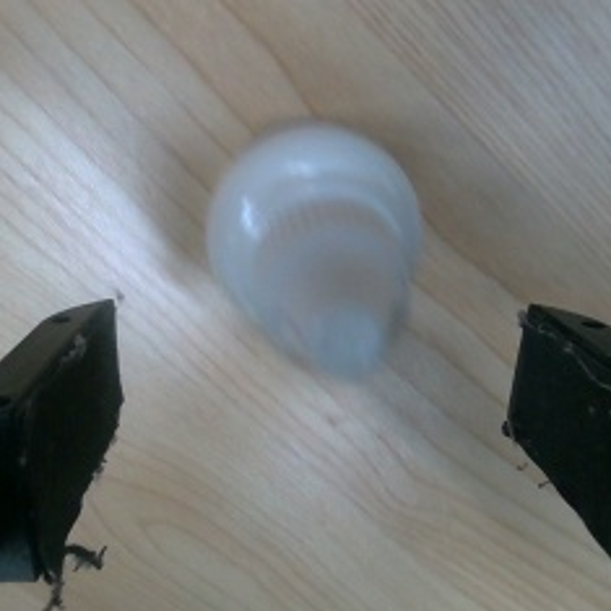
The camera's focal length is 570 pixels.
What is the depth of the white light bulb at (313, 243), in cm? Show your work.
True span: about 4.9 cm
Edge pixels: (268, 335), (366, 140)
Span in pixels = sqrt((366 - 268)^2 + (335 - 140)^2) = 218 px
Depth = focal length * true span / span in pixels = 570 * 4.9 / 218 = 12.8 cm
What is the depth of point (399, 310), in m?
0.131
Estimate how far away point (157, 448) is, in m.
0.148
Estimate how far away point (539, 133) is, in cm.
11.6
